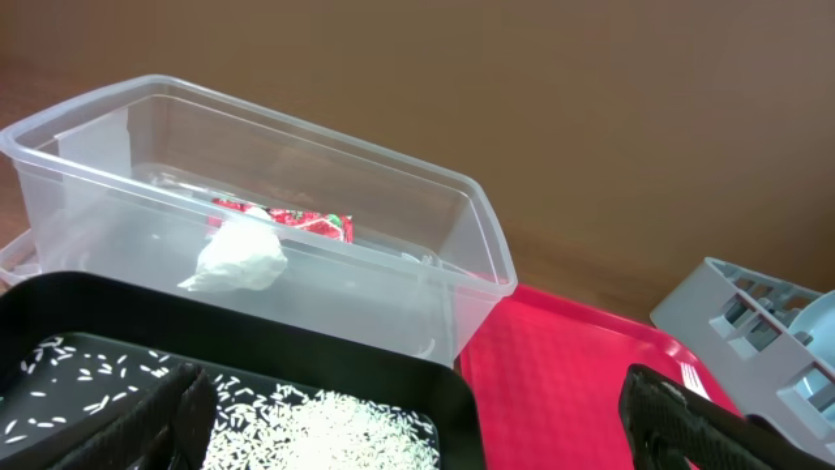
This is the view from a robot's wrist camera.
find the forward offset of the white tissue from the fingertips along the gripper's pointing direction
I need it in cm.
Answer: roughly 15 cm
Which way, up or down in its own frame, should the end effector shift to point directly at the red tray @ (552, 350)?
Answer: down
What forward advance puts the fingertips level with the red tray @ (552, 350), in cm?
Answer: roughly 25 cm
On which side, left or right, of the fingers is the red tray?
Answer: right
